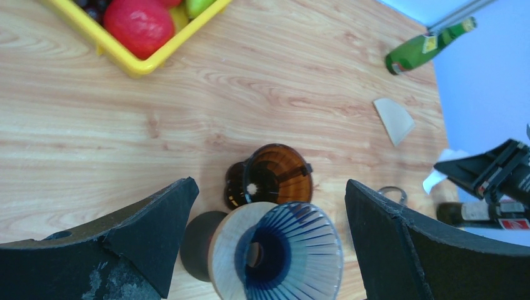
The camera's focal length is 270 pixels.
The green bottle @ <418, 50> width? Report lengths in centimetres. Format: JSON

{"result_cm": 5.1}

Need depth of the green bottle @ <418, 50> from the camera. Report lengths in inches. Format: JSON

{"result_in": 23.8}

